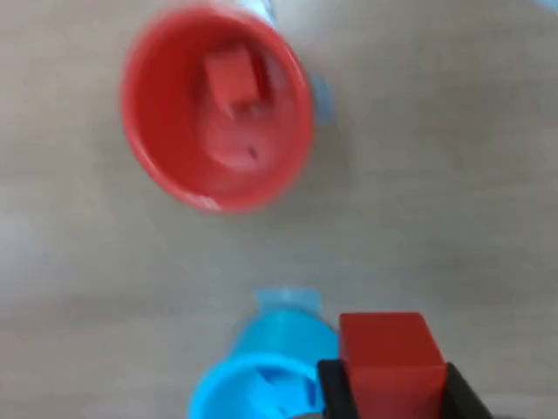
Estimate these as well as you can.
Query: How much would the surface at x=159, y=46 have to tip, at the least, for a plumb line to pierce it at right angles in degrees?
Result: around 81°
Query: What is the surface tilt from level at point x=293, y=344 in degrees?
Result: around 81°
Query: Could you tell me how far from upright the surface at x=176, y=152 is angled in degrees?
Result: around 1°
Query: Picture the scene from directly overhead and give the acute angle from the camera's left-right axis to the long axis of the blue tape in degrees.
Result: around 0°
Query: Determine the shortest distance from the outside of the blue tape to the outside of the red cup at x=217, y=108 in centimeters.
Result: around 8.2 centimetres
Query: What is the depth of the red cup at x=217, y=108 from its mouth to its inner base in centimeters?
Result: around 7.0 centimetres
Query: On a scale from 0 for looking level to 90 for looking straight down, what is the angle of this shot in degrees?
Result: around 71°
